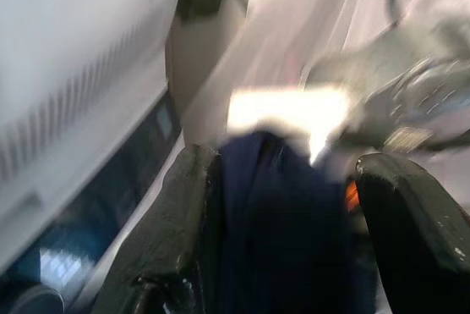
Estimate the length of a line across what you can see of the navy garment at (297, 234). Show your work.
Physical size ≈ 3.2 cm
Endpoints: (226, 234), (347, 234)
Size in pixels = 347 − 226 = 121 px
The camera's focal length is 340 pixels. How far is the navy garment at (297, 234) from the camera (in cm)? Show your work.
Depth = focal length × physical size ÷ size in pixels = 340 × 3.2 ÷ 121 = 9.0 cm
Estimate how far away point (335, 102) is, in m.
0.124
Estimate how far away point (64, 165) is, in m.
0.281
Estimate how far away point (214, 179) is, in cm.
7.9
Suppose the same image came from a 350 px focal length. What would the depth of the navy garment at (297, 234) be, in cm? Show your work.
Depth = focal length × physical size ÷ size in pixels = 350 × 3.2 ÷ 121 = 9.3 cm
